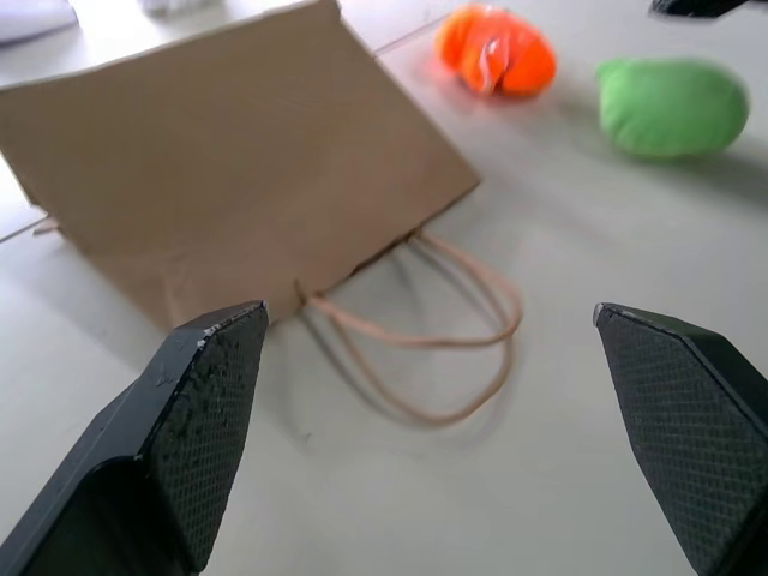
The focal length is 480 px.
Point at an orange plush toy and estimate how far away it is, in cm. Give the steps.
Position in the image: (497, 53)
Opposite edges: (467, 82), (526, 23)
Apparent span = √((526 - 467)² + (82 - 23)²) = 83 px
True span ≈ 6.6 cm
Depth = focal length × true span / apparent span = 480 × 6.6 / 83 = 38.2 cm
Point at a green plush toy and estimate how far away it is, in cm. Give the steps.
Position in the image: (665, 108)
Opposite edges: (601, 108), (748, 108)
Apparent span = 748 - 601 = 147 px
True span ≈ 9.4 cm
Depth = focal length × true span / apparent span = 480 × 9.4 / 147 = 30.7 cm
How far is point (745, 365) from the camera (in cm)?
6.8
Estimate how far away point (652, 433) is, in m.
0.080
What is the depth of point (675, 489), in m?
0.073
